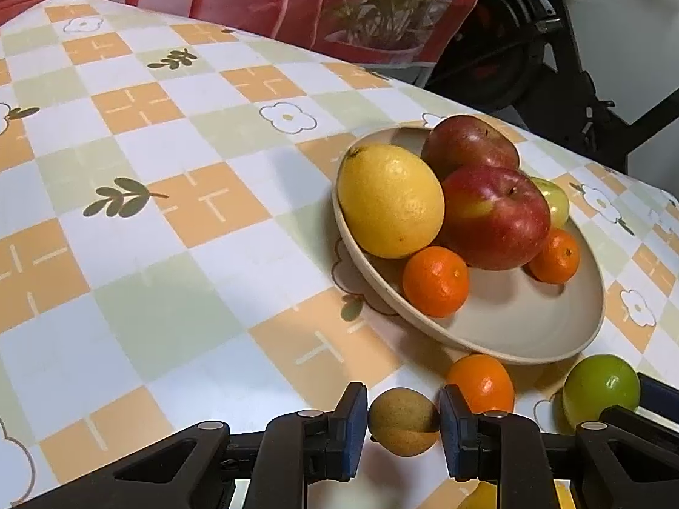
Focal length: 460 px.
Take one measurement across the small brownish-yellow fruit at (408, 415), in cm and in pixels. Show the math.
Physical size ~ 2.3 cm
Opposite edges: (384, 447), (424, 396)
Size in pixels = sqrt((424 - 384)**2 + (447 - 396)**2) = 65 px
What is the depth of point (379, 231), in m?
0.224
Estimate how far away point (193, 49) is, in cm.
32.8
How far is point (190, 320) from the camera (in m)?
0.191
